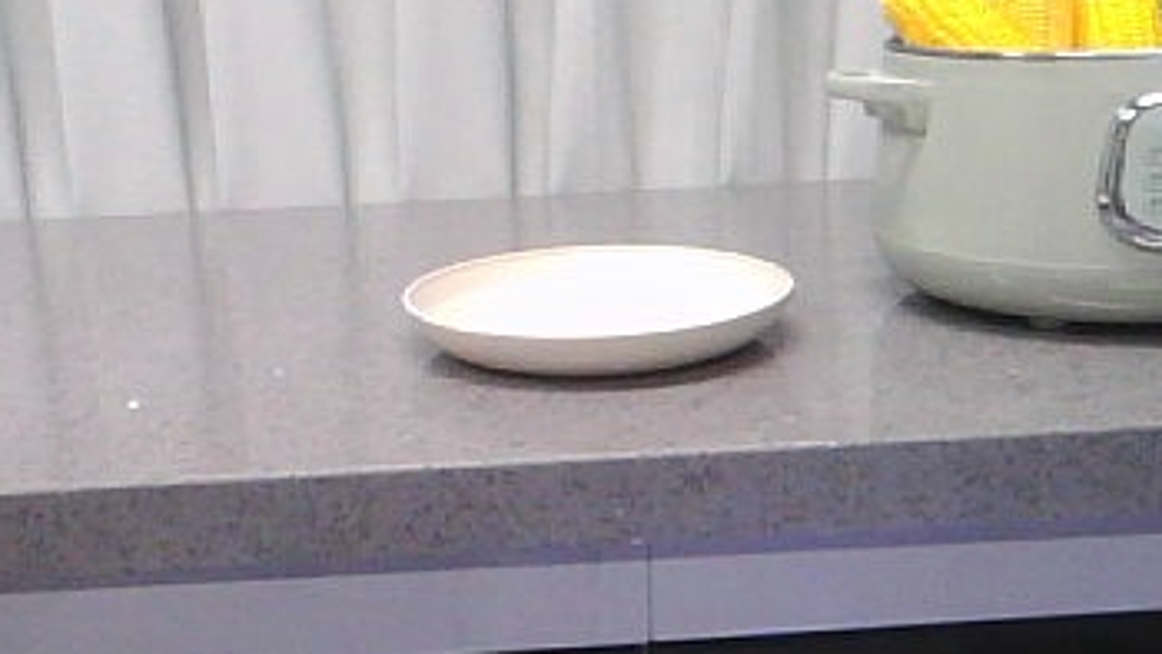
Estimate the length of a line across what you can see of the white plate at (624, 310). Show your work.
True size ≈ 18.7 cm
Edges: (406, 310), (778, 310)
Size in the image = 778 - 406 = 372 px
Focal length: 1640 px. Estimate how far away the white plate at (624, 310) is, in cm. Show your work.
Distance from the camera = focal length · true size / size in the image = 1640 · 18.7 / 372 = 82.4 cm
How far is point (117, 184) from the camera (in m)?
1.26
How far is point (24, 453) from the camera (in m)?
0.71
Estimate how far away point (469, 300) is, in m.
0.86
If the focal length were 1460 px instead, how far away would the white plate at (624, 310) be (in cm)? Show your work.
Distance from the camera = focal length · true size / size in the image = 1460 · 18.7 / 372 = 73.4 cm
